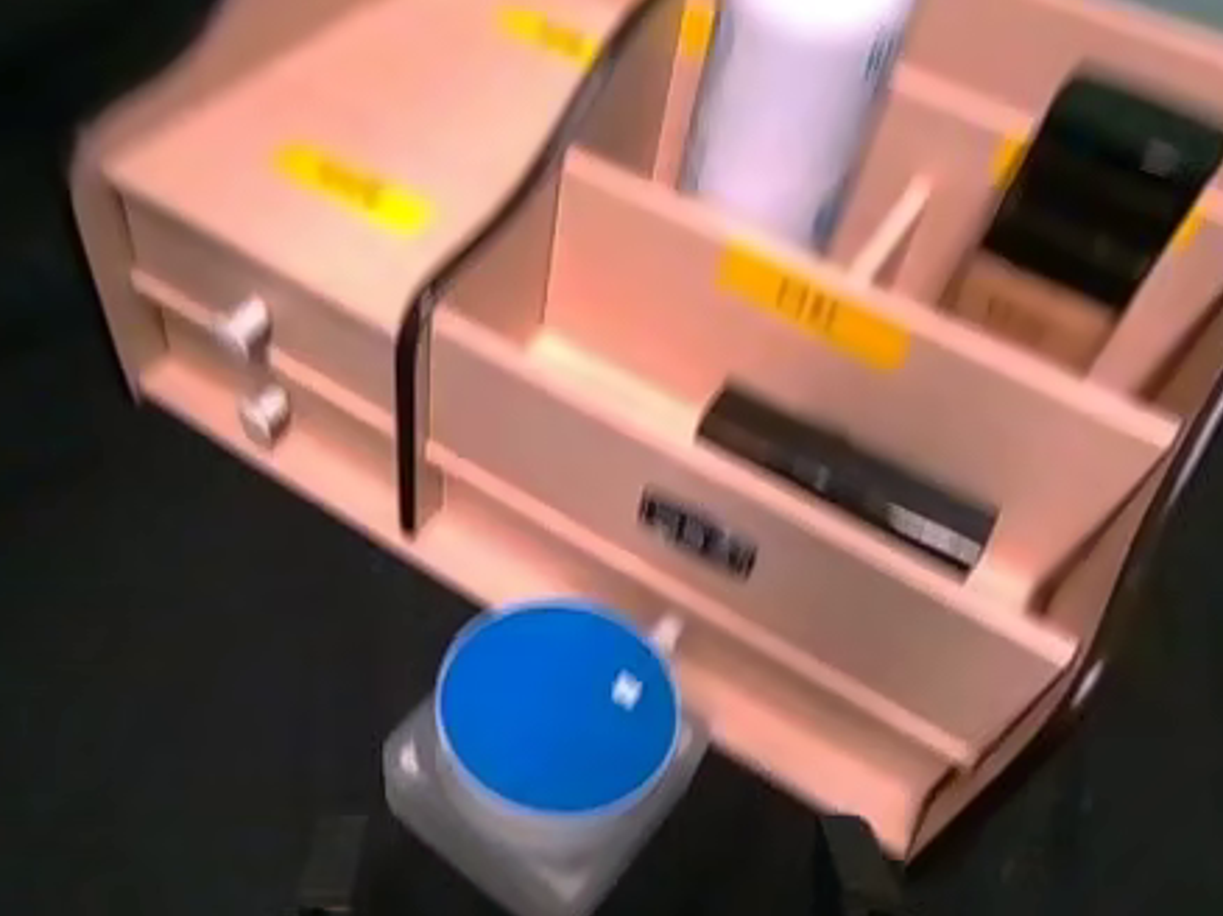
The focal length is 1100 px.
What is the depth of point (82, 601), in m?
0.31
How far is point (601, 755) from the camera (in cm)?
23.4
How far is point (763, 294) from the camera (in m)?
0.27
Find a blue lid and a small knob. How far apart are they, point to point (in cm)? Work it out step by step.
Blue lid: pixel (557, 699), depth ~ 24.2 cm
Small knob: pixel (263, 411), depth ~ 32.5 cm
Gap across the image ~ 11.0 cm
Depth gap = 32.5 - 24.2 = 8.3 cm
Total distance = sqrt(gap across the image**2 + depth gap**2) = sqrt(11.0**2 + 8.3**2) = 13.8 cm
